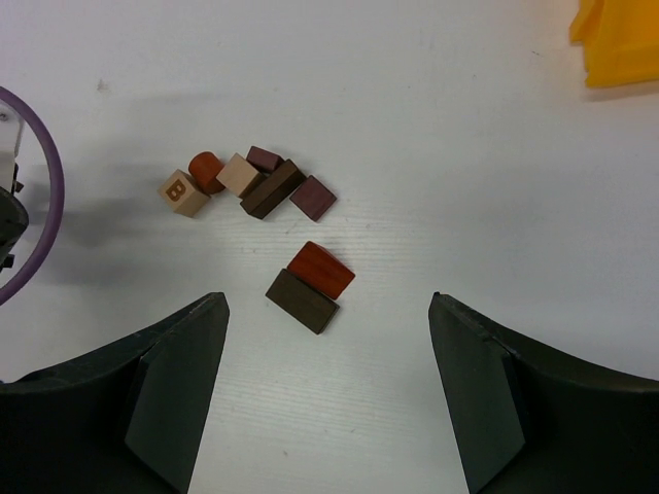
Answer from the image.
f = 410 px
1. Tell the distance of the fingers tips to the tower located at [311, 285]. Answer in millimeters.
198 mm
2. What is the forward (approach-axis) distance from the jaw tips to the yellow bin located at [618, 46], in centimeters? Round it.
21 cm
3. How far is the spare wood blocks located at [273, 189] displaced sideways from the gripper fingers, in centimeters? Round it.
5 cm to the left
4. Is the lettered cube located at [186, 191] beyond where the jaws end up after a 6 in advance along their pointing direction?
yes
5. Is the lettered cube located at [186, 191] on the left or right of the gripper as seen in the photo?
left
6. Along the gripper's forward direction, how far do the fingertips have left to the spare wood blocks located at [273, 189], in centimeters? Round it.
18 cm
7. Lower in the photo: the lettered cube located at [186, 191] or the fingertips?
the fingertips
